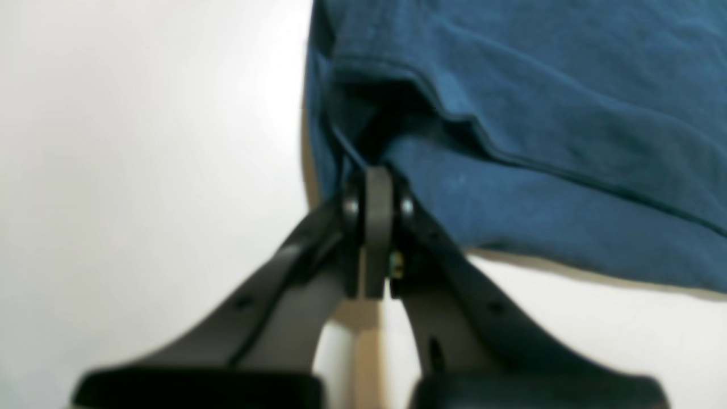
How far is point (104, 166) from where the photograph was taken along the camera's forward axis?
0.111 m

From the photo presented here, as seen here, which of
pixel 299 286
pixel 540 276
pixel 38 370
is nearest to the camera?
pixel 299 286

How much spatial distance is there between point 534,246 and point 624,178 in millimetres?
63

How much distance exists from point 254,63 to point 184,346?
0.113 m

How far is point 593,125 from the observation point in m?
0.150

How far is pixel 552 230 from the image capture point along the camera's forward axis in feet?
0.468

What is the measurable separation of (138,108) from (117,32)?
0.102 feet

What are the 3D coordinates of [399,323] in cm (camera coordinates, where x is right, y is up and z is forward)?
(1.3, -5.0, 13.4)

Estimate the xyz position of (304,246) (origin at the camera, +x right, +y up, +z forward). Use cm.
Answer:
(-1.7, -1.0, 8.2)

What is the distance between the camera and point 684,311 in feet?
0.573

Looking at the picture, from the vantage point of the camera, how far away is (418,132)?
0.129 meters

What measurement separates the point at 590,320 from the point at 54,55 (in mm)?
262

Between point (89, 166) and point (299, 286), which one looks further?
point (89, 166)

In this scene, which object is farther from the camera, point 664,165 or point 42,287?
point 664,165

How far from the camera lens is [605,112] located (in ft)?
0.494

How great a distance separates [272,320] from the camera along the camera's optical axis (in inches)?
2.37

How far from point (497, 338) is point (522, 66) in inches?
5.36

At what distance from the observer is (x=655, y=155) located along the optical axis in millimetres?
154

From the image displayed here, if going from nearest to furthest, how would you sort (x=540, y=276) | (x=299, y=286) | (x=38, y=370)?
1. (x=299, y=286)
2. (x=38, y=370)
3. (x=540, y=276)

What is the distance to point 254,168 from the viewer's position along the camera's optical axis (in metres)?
0.124

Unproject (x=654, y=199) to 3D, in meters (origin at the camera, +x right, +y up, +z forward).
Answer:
(0.146, 0.004, 0.156)

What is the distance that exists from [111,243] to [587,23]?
24.2 cm
